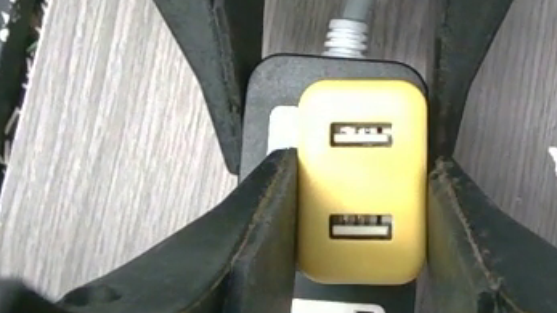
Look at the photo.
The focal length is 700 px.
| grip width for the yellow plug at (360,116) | 24mm |
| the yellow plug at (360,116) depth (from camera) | 136mm |
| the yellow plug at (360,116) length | 39mm |
